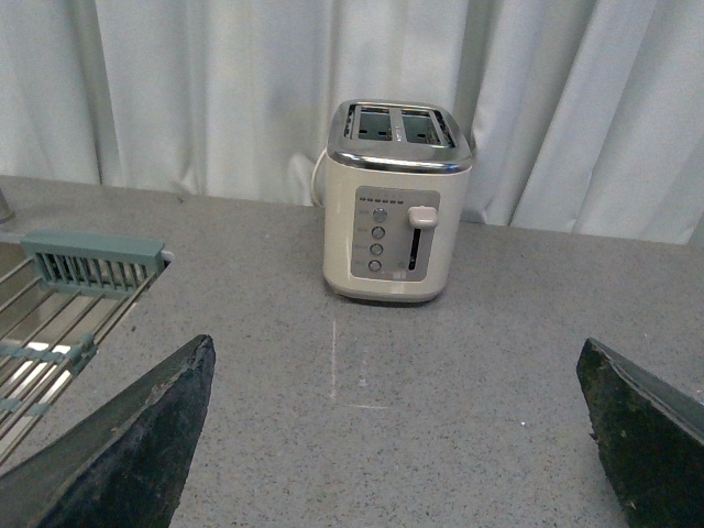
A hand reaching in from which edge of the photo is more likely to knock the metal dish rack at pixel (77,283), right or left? left
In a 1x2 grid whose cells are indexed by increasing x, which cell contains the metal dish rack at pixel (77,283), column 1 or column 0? column 0
